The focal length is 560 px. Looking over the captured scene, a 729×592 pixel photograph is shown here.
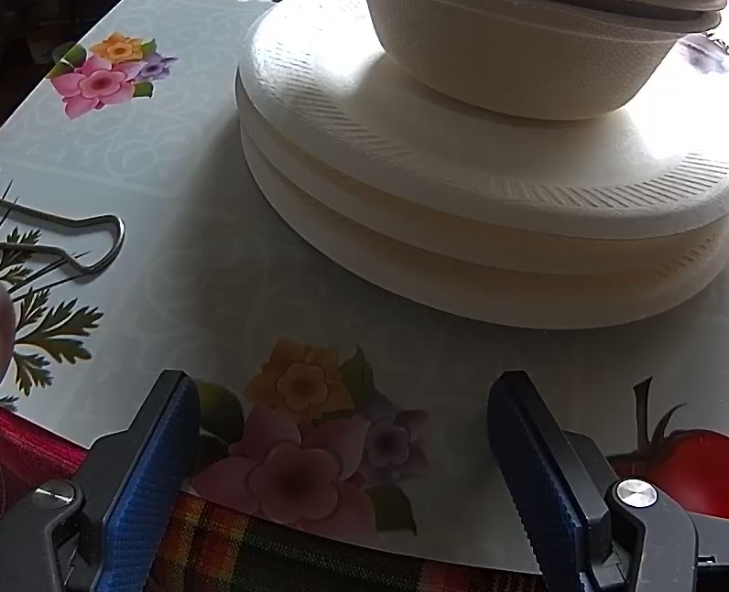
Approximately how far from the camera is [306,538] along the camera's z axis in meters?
0.11

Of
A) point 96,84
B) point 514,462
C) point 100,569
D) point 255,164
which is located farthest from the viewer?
point 96,84

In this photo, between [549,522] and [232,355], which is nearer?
[549,522]

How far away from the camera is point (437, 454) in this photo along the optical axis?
12.2cm

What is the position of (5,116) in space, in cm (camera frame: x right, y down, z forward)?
(-48.0, -22.9, 61.1)

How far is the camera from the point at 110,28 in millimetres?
217

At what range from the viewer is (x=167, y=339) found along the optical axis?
135 millimetres

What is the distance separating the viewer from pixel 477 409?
12.8 centimetres

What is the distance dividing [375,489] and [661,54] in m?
0.14

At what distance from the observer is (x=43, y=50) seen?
67.2 cm

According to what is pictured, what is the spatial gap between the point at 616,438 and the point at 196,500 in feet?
0.32

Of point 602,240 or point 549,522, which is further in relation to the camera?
point 602,240

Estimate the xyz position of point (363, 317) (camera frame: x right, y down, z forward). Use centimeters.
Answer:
(0.0, 0.5, 14.2)

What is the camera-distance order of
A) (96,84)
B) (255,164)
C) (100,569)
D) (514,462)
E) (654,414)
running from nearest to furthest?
(100,569), (514,462), (654,414), (255,164), (96,84)

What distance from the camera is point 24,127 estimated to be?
0.598ft

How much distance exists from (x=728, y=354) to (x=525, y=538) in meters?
0.08

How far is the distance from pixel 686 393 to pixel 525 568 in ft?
0.21

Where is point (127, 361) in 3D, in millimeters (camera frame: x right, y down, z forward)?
(-58, 17, 131)

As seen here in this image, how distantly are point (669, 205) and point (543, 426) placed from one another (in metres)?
0.06

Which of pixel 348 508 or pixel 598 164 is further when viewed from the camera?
pixel 598 164

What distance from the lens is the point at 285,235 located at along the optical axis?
0.515 ft

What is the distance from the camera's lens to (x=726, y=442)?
122 mm

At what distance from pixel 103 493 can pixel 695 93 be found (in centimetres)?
22.5
